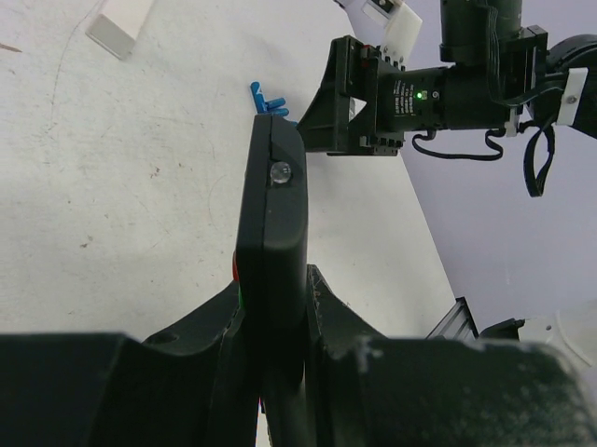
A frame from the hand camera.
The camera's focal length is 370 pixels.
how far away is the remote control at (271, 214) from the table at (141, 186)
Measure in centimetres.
22
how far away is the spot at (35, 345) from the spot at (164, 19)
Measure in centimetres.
39
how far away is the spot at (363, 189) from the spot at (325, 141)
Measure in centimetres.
23
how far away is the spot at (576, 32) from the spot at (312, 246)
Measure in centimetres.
64
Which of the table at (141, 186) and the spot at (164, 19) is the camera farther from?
spot at (164, 19)
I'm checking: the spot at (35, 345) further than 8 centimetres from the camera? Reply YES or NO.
NO
